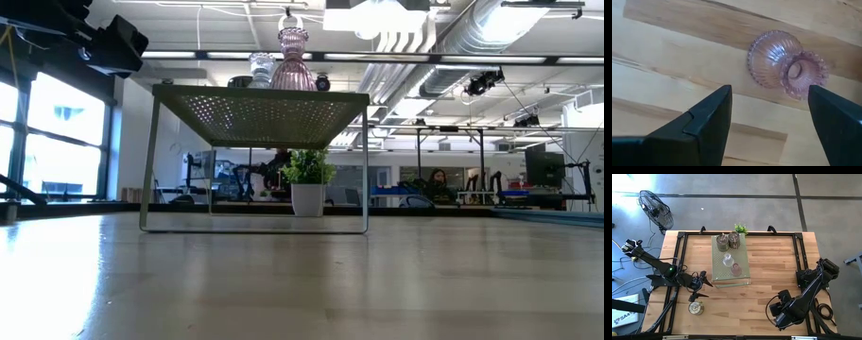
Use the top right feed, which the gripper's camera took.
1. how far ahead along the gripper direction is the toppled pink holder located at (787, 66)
5.8 centimetres
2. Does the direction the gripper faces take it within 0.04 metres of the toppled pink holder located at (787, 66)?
yes
